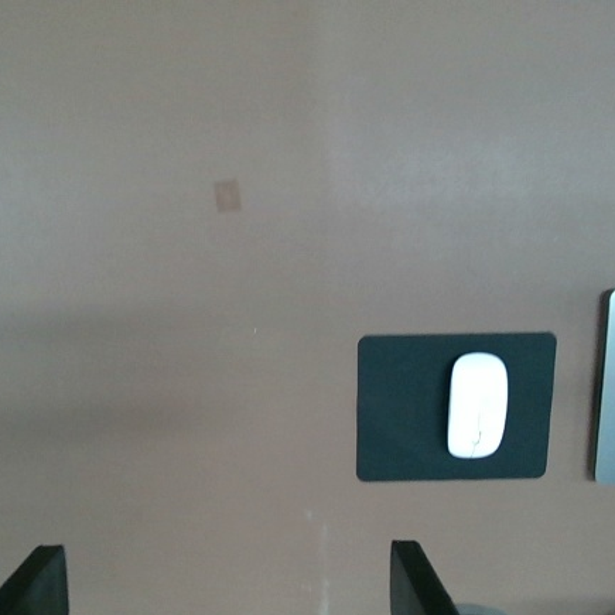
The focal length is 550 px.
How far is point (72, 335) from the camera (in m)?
0.56
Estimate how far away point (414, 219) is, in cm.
54.1
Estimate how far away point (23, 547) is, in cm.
60.8
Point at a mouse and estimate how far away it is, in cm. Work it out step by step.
Location: (477, 406)
Endpoints: (475, 459), (481, 352)
Size in pixels = sqrt((481 - 475)^2 + (459 - 352)^2) = 107 px
Actual size ≈ 11.3 cm
Depth = focal length * actual size / size in pixels = 550 * 11.3 / 107 = 58.1 cm
